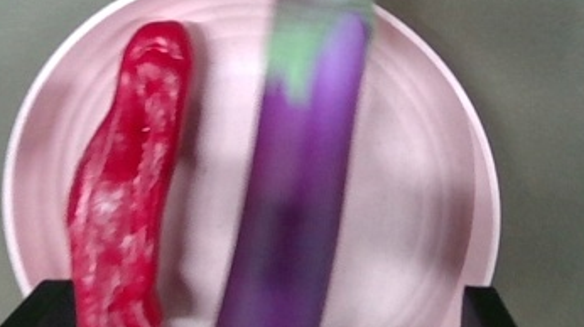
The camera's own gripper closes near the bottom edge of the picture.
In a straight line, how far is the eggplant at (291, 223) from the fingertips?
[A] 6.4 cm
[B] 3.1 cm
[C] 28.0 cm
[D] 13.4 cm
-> A
